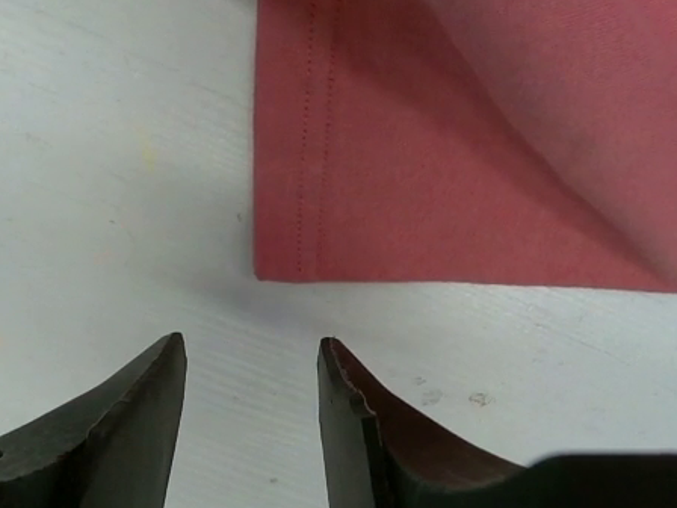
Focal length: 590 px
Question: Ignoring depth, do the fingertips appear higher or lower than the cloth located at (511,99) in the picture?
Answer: Lower

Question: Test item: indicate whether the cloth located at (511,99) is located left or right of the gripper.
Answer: Right

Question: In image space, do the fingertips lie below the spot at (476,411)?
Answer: No

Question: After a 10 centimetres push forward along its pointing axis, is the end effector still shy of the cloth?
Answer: No

